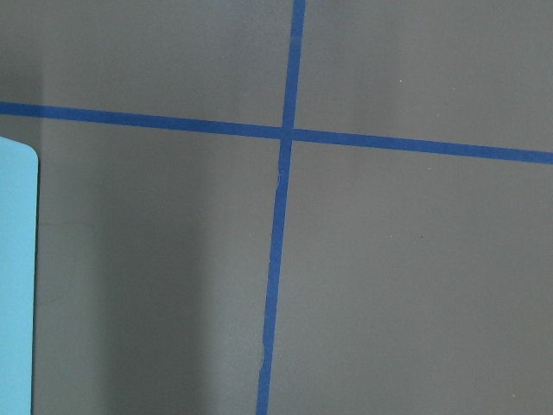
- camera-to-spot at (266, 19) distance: 33.6 centimeters
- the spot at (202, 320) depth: 35.2 centimeters
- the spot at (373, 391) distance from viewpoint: 36.5 centimeters
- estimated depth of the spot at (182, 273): 34.8 centimeters
